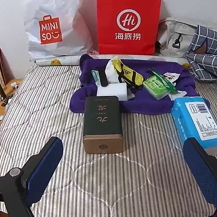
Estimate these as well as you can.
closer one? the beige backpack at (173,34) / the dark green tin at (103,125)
dark green tin
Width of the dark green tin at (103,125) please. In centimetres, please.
7.8
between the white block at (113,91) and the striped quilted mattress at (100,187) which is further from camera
white block
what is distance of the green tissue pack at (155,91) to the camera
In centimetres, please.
44.6
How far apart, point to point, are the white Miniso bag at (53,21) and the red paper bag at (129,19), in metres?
0.265
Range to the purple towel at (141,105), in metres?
0.408
